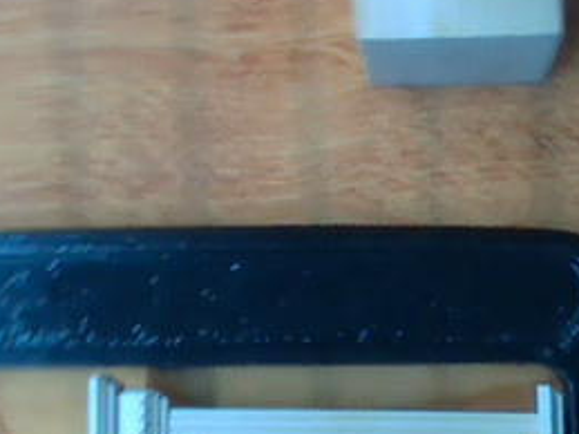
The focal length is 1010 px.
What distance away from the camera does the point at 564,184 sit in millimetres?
334

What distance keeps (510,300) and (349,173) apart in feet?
0.23

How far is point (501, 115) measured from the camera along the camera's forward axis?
0.34 m

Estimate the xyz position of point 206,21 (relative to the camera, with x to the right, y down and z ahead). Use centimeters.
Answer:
(-2.7, -6.6, 35.4)

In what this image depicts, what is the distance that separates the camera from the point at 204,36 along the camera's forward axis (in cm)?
35.4

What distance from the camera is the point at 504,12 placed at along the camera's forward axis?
0.931 ft

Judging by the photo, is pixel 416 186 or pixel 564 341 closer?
pixel 564 341

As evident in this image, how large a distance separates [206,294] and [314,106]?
2.87 inches

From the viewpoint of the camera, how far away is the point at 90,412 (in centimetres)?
32.3

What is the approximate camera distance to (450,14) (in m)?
0.28

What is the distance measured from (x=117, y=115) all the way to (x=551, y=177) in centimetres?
14.8

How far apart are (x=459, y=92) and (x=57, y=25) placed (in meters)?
0.14

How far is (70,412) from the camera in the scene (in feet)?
1.14

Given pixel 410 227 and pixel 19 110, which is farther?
pixel 19 110

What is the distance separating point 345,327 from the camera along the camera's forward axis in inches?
12.85

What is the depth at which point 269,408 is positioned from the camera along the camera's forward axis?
33.8 cm

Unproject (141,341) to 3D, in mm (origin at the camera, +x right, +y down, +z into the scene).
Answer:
(-46, 40, 334)

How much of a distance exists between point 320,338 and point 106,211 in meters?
0.09

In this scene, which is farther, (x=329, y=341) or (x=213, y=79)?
(x=213, y=79)

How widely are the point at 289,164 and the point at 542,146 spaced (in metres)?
0.09

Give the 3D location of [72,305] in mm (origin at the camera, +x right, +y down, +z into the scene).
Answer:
(-68, 28, 338)
